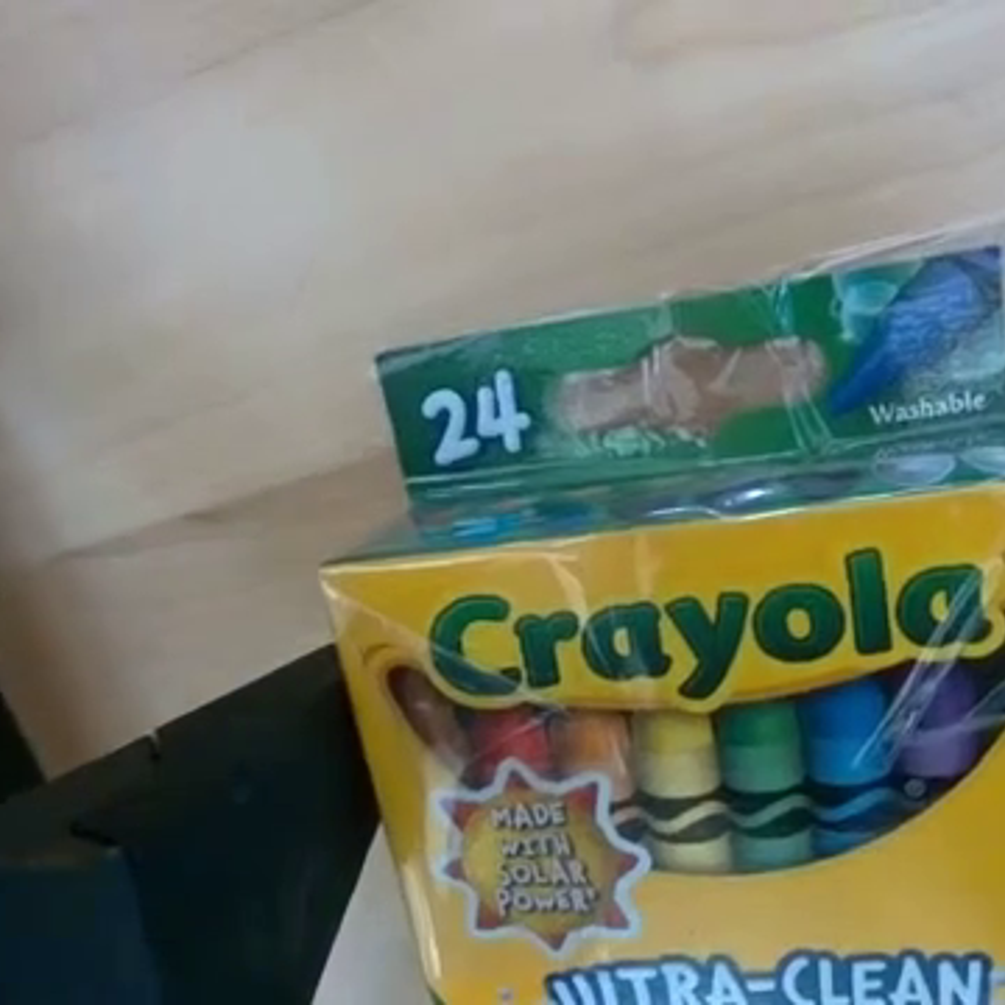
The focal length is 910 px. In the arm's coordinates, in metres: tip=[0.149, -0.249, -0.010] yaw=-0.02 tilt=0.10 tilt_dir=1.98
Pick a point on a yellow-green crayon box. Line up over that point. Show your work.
Yellow-green crayon box: at (732, 755)
Spot straight below the gripper: (721, 670)
Gap right in the image ≈ 0.000 m
Gap up in the image ≈ 0.004 m
Image right, in the arm's axes = (cos(yaw), sin(yaw)) = (cos(-0.02), sin(-0.02)) = (1.000, -0.020)
Image up, in the arm's axes = (-sin(yaw), cos(yaw)) = (0.020, 1.000)
Move = gap right × image right + gap up × image up = 0.000 × (1.000, -0.020) + 0.004 × (0.020, 1.000) = (0.000, 0.004) m
Goal = tip + move = (0.149, -0.249) + (0.000, 0.004) = (0.149, -0.245) m
Distance to move = √(0.000² + 0.004²) = 0.004 m
Lined up already (within 0.02 m)? 0.004 < 0.02, so yes
